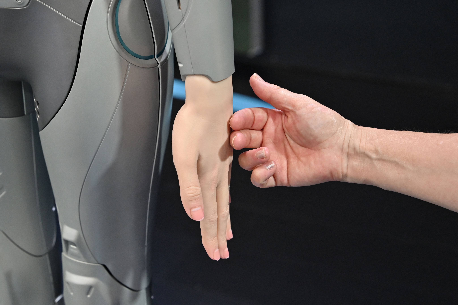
3D dist the robot hand at pixel (206,158) to the gray plastic panel at pixel (123,183):
9.7 centimeters.
the robot hand at pixel (206,158) len:
19.7 centimeters.
distance from camera to the gray plastic panel at pixel (123,183):
69.1 centimeters.
